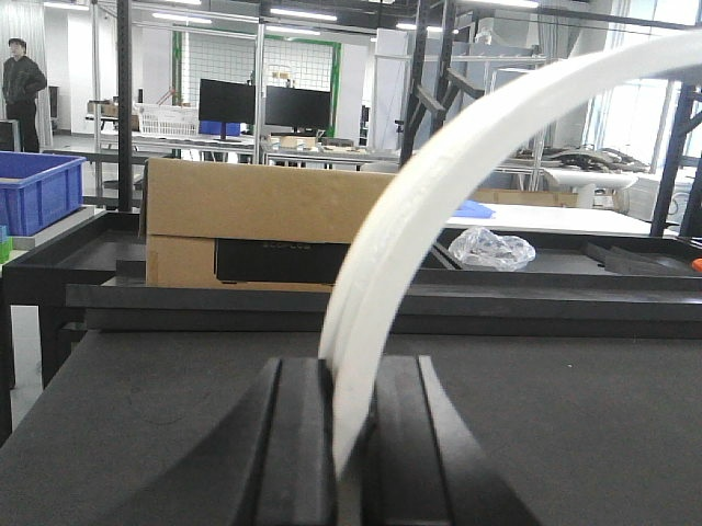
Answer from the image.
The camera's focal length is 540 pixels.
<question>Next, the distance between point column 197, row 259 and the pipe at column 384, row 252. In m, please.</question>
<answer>0.86</answer>
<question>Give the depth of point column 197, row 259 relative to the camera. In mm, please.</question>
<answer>909</answer>
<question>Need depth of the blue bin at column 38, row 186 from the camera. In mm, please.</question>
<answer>1402</answer>
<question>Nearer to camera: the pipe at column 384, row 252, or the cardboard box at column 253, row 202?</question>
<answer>pipe</answer>
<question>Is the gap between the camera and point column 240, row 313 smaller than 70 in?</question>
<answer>yes</answer>
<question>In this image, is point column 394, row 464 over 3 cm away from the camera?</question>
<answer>yes</answer>
